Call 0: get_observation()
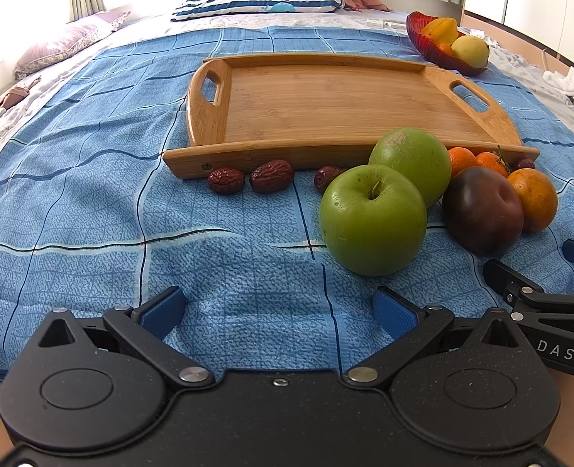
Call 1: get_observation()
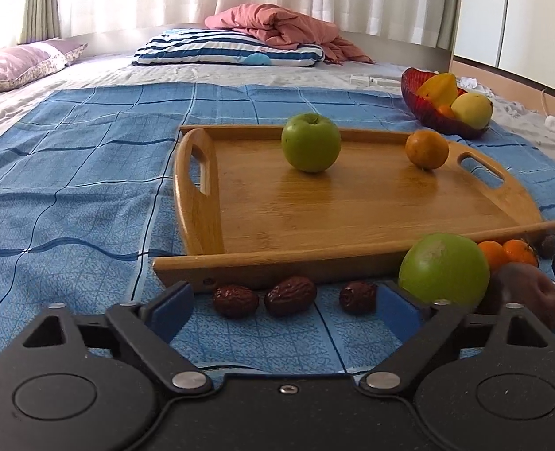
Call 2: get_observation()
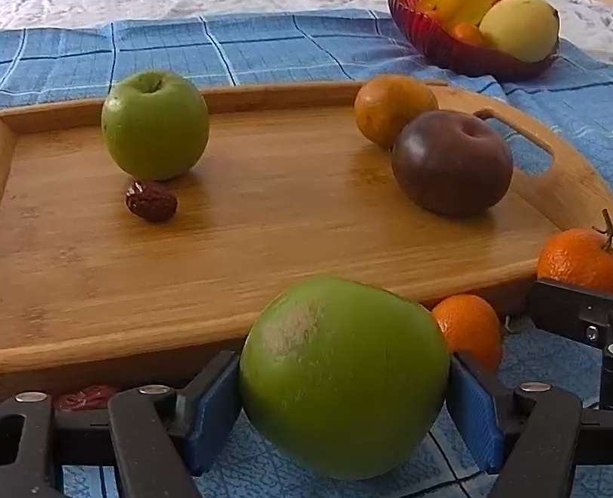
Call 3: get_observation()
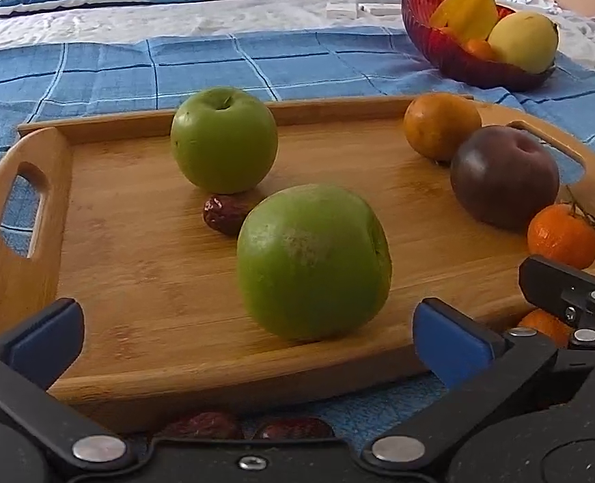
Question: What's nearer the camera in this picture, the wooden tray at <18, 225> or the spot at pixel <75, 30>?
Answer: the wooden tray at <18, 225>

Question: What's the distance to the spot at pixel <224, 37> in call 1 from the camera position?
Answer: approximately 107.3 centimetres

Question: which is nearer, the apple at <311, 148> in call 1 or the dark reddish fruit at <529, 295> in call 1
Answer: the dark reddish fruit

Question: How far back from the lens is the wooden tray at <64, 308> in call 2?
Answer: approximately 22.0 centimetres

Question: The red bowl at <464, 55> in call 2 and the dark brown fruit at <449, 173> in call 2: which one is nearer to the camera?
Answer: the dark brown fruit

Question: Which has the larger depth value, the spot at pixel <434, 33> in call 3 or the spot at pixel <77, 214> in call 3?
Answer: the spot at pixel <434, 33> in call 3

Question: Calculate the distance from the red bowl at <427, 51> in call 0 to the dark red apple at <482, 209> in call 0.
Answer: approximately 52.2 centimetres

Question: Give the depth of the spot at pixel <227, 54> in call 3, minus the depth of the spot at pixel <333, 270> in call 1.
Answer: 36.7 centimetres

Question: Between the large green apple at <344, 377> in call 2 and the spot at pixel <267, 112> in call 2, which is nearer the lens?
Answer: the large green apple at <344, 377> in call 2

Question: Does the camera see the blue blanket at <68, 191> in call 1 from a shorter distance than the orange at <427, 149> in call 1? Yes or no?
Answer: yes

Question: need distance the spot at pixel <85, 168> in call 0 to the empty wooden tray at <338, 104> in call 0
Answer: approximately 26.4 centimetres

